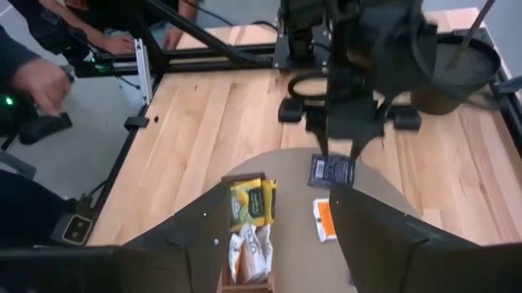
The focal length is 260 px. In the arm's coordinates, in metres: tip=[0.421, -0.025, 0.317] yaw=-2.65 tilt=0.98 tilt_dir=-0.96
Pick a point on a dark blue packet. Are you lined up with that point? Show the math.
Dark blue packet: at (332, 171)
Spot straight below the gripper: (306, 290)
Offset right in the picture ≈ 0.062 m
Offset up in the picture ≈ 0.182 m
Picture right, in the arm's axes = (cos(yaw), sin(yaw)) = (cos(-2.65), sin(-2.65)) = (-0.882, -0.472)
Picture up, in the arm's axes = (-sin(yaw), cos(yaw)) = (0.472, -0.882)
Move = offset right × picture right + offset up × picture up = 0.062 × (-0.882, -0.472) + 0.182 × (0.472, -0.882) = (0.031, -0.190) m
Target = tip + move = (0.421, -0.025) + (0.031, -0.190) = (0.452, -0.215) m
Distance to move = √(0.031² + (-0.190)²) = 0.193 m
Lined up (within 0.02 m)? 0.193 ≥ 0.02, so no
